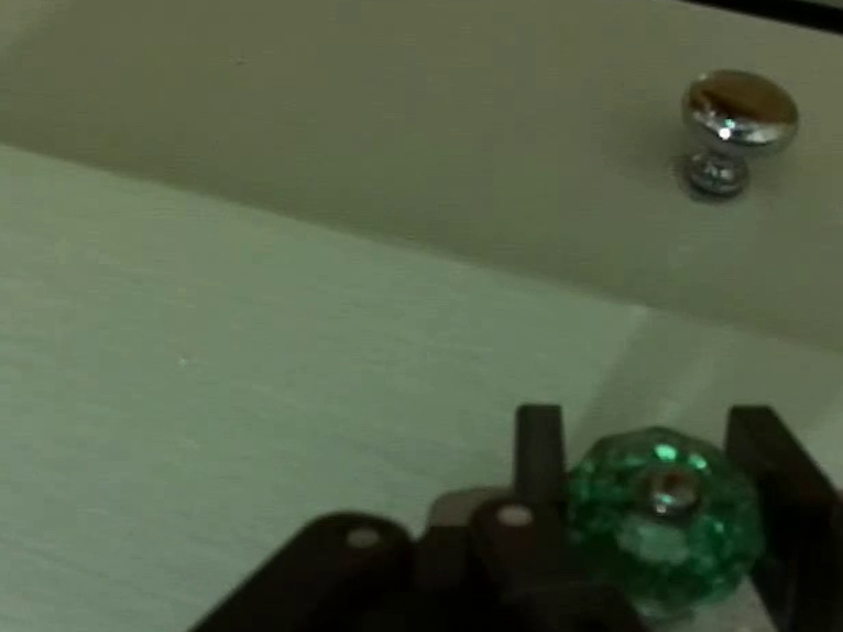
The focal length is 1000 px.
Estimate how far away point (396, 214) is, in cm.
26.1
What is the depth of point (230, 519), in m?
0.208
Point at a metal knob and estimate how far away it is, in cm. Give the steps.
Position in the image: (738, 107)
Endpoints: (738, 194), (741, 71)
Size in the image = sqrt((741 - 738)^2 + (194 - 71)^2) = 123 px
Actual size ≈ 3.2 cm
Distance = focal length * actual size / size in the image = 1000 * 3.2 / 123 = 26.0 cm
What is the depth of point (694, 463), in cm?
15.1
